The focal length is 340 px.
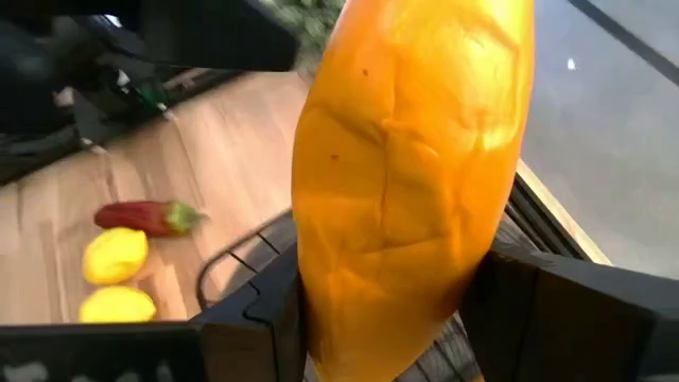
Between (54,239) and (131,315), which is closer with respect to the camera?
(131,315)

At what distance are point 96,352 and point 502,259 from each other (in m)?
0.072

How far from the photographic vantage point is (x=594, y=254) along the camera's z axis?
1.109ft

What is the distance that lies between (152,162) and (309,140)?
456 millimetres

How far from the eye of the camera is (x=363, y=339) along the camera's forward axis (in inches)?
3.18

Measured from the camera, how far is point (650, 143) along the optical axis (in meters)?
1.260

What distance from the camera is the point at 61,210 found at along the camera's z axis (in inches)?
17.37

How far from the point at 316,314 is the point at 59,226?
0.500 m

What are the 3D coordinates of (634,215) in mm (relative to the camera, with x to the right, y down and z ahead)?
(989, 82, 1156)

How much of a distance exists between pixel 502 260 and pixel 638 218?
1446 millimetres

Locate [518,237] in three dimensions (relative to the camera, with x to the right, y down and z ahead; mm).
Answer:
(183, 48, 360)

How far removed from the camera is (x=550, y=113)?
1.362 m

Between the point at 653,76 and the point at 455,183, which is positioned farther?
the point at 653,76

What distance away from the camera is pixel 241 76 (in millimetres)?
502

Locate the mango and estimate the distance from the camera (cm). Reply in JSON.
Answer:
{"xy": [413, 181], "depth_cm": 6.7}

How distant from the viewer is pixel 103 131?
46.0 centimetres

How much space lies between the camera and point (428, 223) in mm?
70
